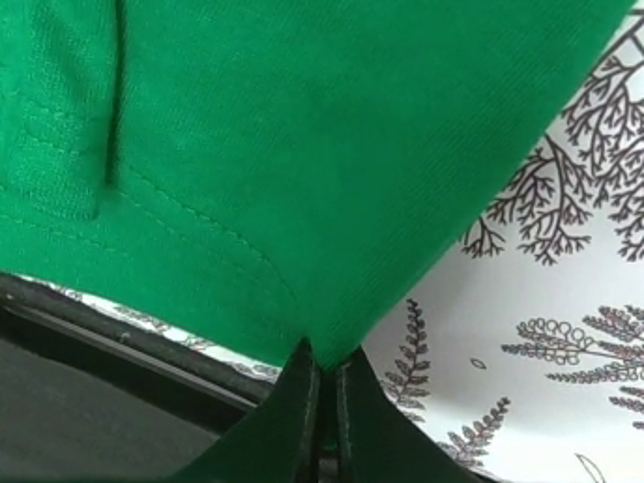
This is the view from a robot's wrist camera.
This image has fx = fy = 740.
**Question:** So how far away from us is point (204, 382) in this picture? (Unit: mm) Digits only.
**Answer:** 174

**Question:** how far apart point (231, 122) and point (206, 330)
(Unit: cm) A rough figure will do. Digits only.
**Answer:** 5

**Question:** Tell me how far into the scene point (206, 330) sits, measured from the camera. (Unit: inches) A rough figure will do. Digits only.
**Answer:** 6

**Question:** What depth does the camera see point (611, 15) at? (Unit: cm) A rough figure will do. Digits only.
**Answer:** 10

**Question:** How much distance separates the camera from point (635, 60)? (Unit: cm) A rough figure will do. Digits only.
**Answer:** 10

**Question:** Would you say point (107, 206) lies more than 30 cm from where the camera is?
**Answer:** nope

